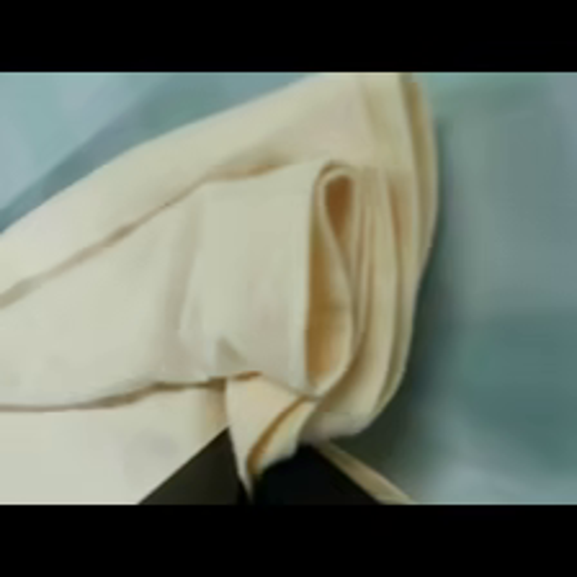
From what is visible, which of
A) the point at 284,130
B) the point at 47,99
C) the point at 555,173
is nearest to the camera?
the point at 555,173

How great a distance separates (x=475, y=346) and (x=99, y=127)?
143mm

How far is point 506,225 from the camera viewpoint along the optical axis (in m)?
0.122

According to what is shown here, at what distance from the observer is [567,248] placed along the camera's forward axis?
11.5 centimetres

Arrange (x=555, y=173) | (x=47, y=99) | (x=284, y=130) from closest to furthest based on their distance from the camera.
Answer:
(x=555, y=173)
(x=284, y=130)
(x=47, y=99)

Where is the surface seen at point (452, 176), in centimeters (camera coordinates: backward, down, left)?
(-12.9, -3.1, -4.4)

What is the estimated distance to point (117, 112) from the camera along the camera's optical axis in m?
0.193

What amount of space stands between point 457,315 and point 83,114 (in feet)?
0.477

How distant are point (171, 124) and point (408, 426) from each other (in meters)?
0.112

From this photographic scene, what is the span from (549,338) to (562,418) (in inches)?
0.71

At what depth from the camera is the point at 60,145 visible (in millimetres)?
222

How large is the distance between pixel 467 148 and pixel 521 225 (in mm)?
19

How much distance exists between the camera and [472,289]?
131 millimetres

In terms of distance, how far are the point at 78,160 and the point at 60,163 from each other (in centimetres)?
1.3

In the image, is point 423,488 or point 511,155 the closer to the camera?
point 511,155

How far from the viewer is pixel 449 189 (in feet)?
0.431

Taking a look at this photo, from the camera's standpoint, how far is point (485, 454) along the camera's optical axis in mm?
142

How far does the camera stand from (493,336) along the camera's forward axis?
5.17 inches

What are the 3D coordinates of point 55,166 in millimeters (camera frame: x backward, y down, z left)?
(-228, -60, 75)

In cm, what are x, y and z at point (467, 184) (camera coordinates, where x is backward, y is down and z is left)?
(-12.4, -2.9, -4.6)

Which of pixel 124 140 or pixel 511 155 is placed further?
pixel 124 140

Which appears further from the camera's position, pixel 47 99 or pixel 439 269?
pixel 47 99

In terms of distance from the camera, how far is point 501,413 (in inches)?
5.35
